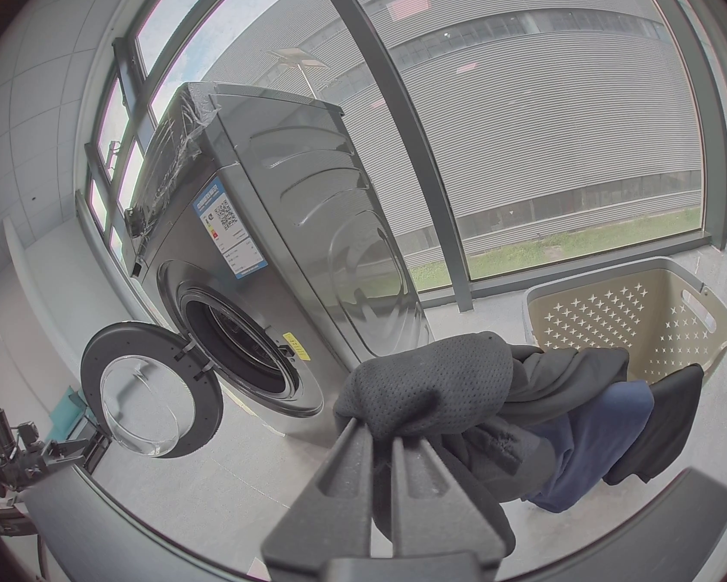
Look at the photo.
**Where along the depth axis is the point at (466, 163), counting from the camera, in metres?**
~0.752 m

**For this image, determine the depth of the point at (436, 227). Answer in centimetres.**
~77.3 cm

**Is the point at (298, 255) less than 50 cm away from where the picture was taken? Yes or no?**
yes

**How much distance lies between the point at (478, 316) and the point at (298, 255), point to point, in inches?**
~32.6 in

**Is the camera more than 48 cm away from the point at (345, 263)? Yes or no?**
no

